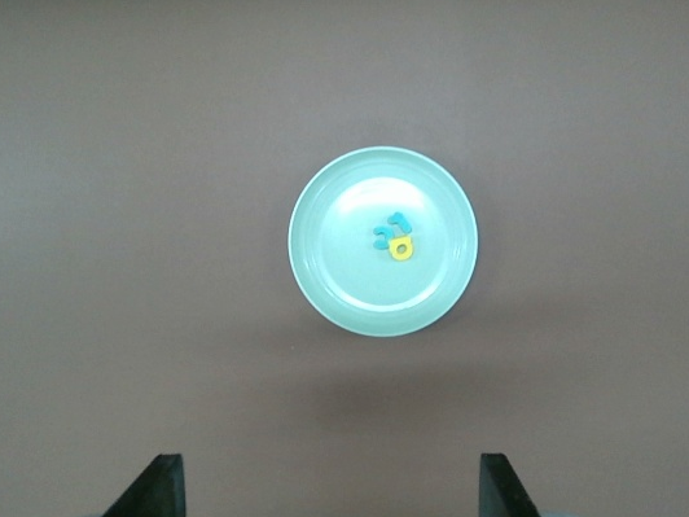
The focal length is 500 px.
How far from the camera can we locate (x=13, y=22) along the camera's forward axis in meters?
0.574

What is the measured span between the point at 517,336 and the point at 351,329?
0.598ft

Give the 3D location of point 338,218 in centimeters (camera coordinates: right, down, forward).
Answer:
(-0.6, -4.3, 54.5)

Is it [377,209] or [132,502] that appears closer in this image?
[132,502]

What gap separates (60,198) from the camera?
584 millimetres

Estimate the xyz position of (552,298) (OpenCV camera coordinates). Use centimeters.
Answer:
(22.6, 4.4, 53.4)

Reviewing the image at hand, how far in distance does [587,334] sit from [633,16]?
0.333 metres

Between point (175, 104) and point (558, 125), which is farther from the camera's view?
point (175, 104)

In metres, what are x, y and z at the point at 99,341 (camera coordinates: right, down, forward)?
(-0.286, 0.097, 0.593)

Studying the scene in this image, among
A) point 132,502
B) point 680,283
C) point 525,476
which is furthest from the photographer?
point 525,476

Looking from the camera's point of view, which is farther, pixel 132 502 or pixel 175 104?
pixel 175 104

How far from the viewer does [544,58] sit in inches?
20.30

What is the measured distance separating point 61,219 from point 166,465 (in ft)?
1.750

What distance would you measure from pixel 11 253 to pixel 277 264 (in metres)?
0.316

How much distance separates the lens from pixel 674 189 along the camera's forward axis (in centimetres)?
51.1

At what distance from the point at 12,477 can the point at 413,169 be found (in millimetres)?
608

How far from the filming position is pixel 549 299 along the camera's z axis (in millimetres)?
534

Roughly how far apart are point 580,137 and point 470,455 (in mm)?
367

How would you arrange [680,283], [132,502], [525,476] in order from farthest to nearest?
[525,476] → [680,283] → [132,502]

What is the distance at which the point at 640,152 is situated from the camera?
512 mm

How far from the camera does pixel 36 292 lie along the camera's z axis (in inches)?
23.47

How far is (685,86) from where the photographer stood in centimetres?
50.3

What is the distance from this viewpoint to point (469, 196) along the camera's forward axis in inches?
21.05
